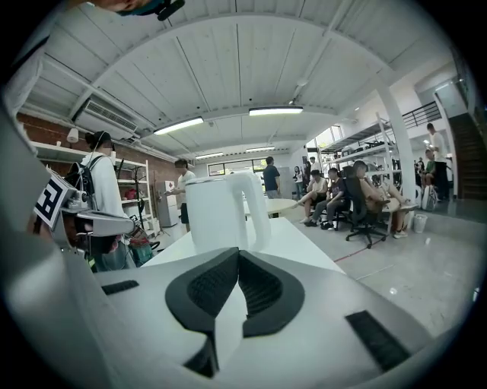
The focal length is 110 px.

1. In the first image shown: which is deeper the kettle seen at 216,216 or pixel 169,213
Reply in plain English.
When the kettle seen at 216,216 and pixel 169,213 are compared by camera distance, the farther is pixel 169,213.
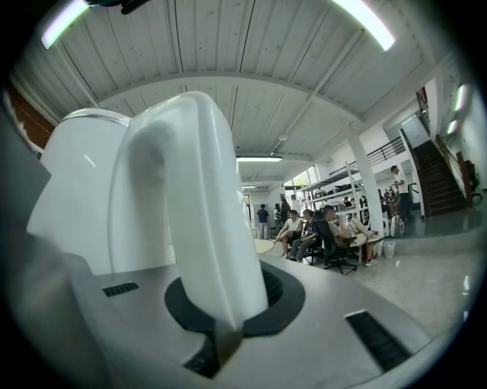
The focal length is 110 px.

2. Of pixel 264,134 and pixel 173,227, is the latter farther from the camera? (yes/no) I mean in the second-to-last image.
No.
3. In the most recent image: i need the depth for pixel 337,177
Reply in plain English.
Pixel 337,177 lies at roughly 2.26 meters from the camera.
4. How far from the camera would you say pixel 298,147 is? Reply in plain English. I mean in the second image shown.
Pixel 298,147 appears at a camera distance of 2.76 meters.
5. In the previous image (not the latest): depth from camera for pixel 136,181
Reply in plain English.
Along the camera's viewing axis, pixel 136,181 is 1.84 meters out.
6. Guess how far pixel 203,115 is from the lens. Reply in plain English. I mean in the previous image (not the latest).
Pixel 203,115 has a depth from the camera of 2.23 meters.
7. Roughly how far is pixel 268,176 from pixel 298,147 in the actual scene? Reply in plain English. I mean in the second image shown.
Pixel 268,176 and pixel 298,147 are 1.93 meters apart.
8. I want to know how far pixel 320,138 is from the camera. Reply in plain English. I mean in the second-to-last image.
From where the picture was taken, pixel 320,138 is about 4.52 meters away.
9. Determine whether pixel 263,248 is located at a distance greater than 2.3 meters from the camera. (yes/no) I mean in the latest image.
No.
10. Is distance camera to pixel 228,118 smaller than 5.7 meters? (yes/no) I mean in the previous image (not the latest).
Yes.
